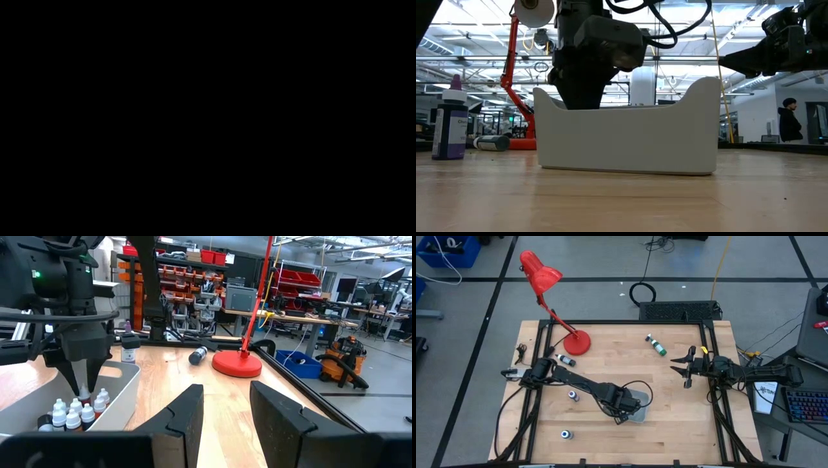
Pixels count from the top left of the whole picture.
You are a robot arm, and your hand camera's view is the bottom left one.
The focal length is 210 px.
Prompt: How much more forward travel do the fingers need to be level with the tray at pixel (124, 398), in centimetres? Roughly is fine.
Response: 16

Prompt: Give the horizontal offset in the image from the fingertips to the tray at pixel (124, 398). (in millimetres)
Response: left: 130

